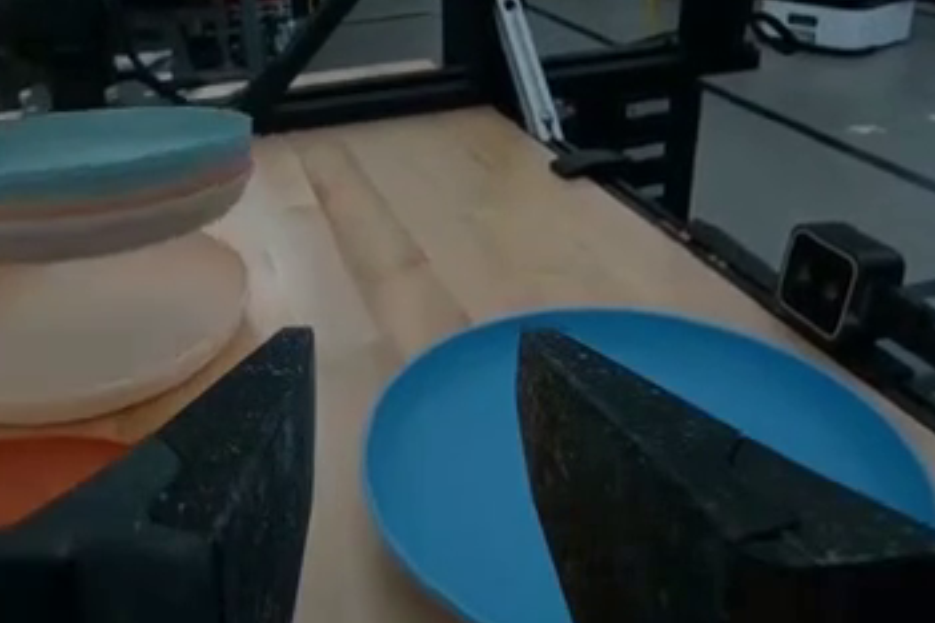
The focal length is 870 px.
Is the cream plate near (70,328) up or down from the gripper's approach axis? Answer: down
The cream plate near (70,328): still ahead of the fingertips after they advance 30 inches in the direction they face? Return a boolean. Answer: false
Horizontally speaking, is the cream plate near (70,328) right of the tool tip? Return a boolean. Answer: false
